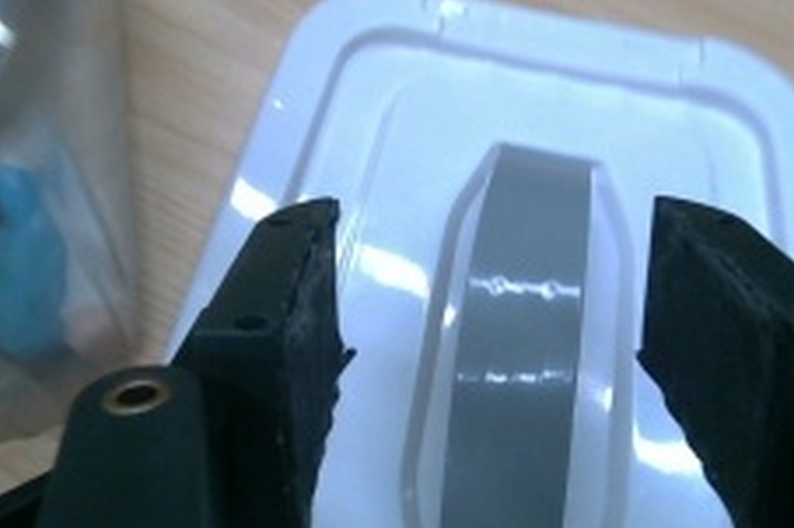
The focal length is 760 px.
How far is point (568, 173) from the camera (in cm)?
18.0
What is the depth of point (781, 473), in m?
0.072
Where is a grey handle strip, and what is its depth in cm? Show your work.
Pixel: (522, 375)
Edge pixels: (452, 381), (574, 393)
Span in the image = sqrt((574 - 452)^2 + (393 - 381)^2) = 123 px
True span ≈ 2.4 cm
Distance from the camera = focal length * true span / span in the image = 760 * 2.4 / 123 = 14.8 cm
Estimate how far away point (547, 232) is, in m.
0.165
